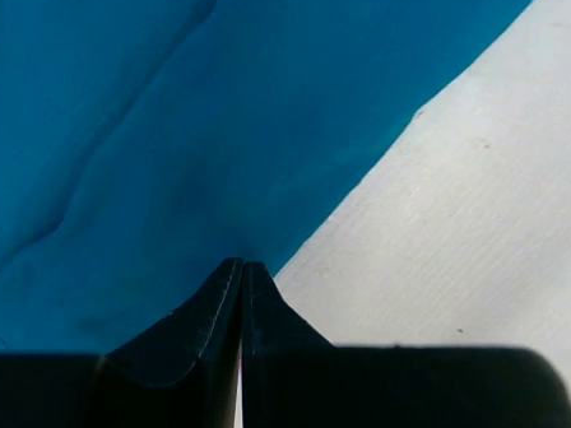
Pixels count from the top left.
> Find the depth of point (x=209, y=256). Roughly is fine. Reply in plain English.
By my estimate, point (x=209, y=256) is 16 cm from the camera.
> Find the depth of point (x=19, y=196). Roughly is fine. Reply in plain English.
By my estimate, point (x=19, y=196) is 14 cm from the camera.
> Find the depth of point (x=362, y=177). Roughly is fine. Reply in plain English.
By my estimate, point (x=362, y=177) is 16 cm from the camera.
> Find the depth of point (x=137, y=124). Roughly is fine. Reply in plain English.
By my estimate, point (x=137, y=124) is 14 cm from the camera.
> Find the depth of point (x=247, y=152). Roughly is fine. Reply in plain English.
By my estimate, point (x=247, y=152) is 15 cm from the camera.
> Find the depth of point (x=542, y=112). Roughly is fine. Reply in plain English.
By my estimate, point (x=542, y=112) is 16 cm from the camera.
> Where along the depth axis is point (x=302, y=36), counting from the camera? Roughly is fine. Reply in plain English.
The estimated depth of point (x=302, y=36) from the camera is 14 cm.
